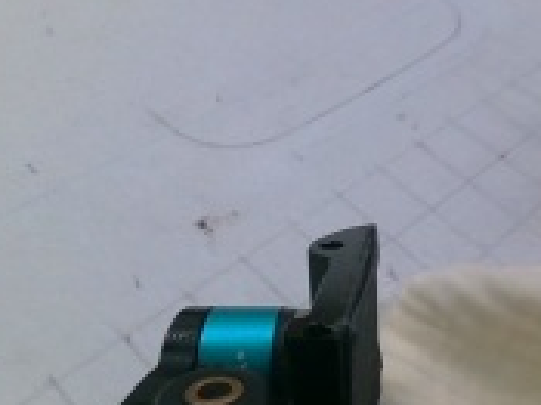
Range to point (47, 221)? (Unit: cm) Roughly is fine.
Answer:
Approximately 21 cm.
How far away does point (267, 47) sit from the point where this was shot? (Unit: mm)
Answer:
Approximately 275 mm.
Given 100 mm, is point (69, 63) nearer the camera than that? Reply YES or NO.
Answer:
NO.
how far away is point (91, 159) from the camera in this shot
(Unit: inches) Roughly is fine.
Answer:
Approximately 9 in.
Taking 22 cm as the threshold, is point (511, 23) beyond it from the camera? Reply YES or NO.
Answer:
YES.
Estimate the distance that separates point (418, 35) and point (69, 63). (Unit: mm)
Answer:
Approximately 136 mm.
